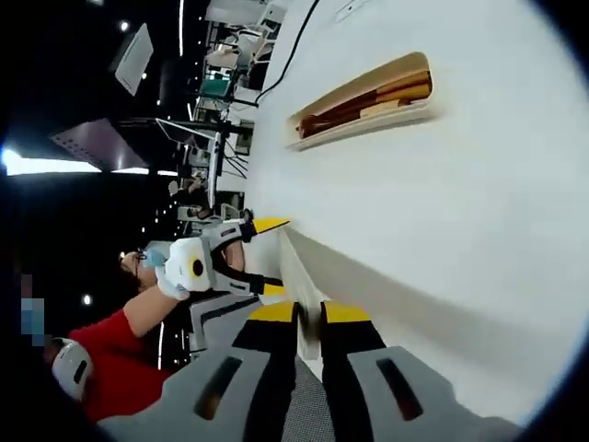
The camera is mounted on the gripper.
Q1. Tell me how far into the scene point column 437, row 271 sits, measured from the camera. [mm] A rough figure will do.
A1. Looking through the camera, point column 437, row 271 is about 106 mm away.

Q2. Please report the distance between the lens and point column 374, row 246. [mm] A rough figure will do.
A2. Point column 374, row 246 is at a depth of 160 mm.

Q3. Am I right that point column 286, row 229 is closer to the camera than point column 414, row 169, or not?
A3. no

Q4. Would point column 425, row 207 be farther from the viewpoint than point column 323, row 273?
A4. no

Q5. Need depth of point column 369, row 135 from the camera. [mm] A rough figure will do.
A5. Point column 369, row 135 appears at a camera distance of 167 mm.

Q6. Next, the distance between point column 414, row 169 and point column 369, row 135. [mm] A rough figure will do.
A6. Point column 414, row 169 and point column 369, row 135 sit about 62 mm from each other.

